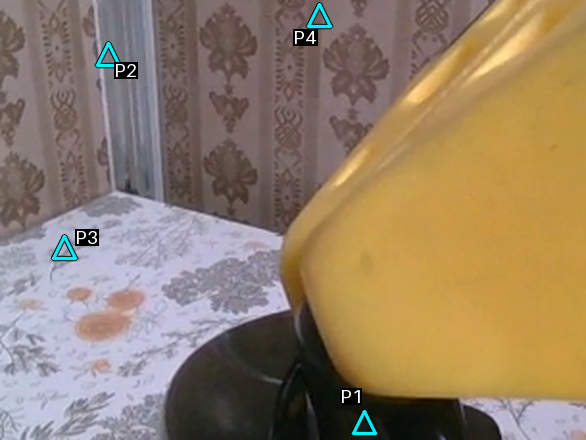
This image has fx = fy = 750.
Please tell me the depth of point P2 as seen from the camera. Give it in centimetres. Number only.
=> 82.1
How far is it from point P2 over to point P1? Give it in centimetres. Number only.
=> 79.1
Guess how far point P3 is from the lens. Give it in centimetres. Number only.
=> 70.4
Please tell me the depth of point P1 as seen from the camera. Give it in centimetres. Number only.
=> 7.9
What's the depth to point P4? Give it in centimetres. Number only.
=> 71.4
